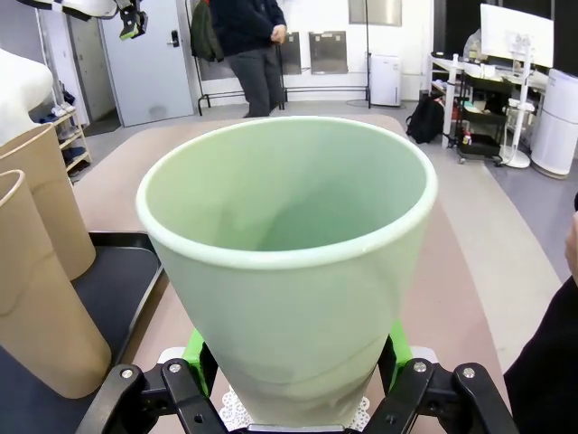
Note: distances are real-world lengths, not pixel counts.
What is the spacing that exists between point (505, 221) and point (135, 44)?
4107 mm

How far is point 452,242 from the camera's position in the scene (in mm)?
306

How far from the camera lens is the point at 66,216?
275mm

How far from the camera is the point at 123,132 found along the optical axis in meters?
3.670

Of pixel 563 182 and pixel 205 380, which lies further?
pixel 563 182

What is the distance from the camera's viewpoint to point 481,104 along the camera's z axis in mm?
2177

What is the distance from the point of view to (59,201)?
26.3 centimetres

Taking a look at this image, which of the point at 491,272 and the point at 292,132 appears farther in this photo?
the point at 491,272

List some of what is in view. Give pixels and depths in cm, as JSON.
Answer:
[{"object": "mint green cup", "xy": [289, 272], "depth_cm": 6.0}]

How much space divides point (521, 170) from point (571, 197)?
491mm

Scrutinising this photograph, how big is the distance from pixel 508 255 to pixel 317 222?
5.771 ft

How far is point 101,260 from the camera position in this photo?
1.073ft

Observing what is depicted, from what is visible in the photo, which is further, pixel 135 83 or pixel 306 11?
pixel 135 83

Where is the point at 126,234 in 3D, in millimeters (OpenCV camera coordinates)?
(-186, 8, 342)

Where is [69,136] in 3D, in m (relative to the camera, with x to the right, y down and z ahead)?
(-2.176, -0.895, 2.644)

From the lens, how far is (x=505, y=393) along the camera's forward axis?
0.572 feet

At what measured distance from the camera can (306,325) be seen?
7.0 cm
